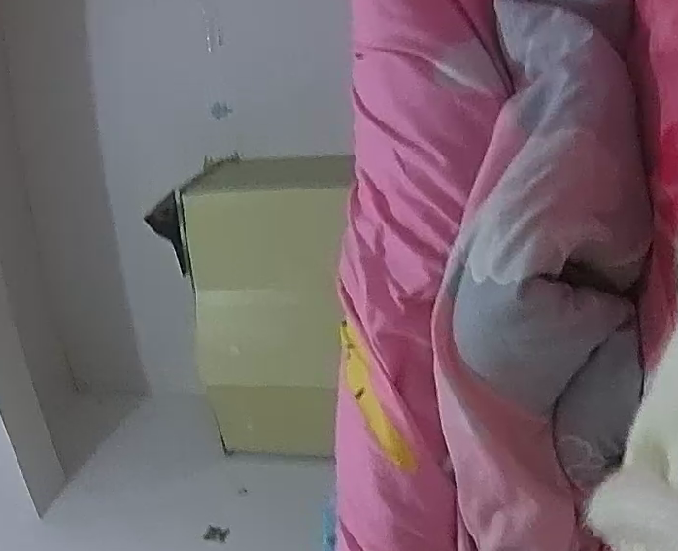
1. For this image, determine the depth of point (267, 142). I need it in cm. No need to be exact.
Around 273cm.
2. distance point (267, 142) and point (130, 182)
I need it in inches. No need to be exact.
Around 24in.
